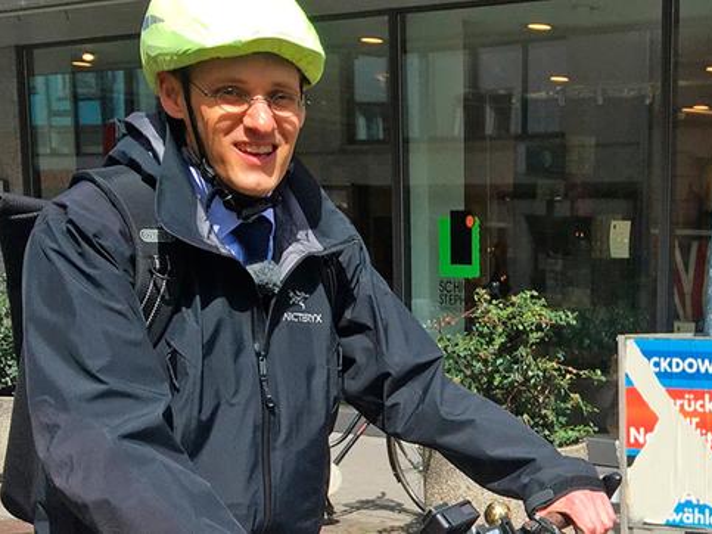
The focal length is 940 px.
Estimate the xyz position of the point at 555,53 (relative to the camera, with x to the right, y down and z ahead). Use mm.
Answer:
(1573, -1684, 7390)

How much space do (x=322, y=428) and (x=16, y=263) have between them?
68 cm

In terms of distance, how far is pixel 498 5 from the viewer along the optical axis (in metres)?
7.40

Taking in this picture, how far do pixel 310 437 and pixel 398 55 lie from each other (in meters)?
6.54

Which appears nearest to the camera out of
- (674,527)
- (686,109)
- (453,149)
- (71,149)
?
(674,527)

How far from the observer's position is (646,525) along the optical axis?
379cm

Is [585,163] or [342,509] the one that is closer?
[342,509]

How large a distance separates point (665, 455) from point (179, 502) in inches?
111

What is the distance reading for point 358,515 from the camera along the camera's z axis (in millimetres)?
5574

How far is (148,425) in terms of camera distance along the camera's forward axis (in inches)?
56.0

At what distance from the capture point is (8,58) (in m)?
9.96

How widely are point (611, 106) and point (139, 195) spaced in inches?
241

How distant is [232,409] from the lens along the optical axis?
160cm

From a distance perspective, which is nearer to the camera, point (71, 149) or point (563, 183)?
point (563, 183)

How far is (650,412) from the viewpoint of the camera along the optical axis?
12.3ft

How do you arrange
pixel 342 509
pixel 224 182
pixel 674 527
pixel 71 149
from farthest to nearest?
1. pixel 71 149
2. pixel 342 509
3. pixel 674 527
4. pixel 224 182

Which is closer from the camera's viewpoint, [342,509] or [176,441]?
[176,441]

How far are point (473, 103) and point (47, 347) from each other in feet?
22.2

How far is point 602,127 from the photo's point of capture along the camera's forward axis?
723 centimetres

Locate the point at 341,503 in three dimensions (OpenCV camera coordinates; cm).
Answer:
(-9, 148, 586)

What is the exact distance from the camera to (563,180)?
7432mm

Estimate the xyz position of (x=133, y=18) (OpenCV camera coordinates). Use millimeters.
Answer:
(-1973, -2203, 8340)

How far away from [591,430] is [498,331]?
30.0 inches
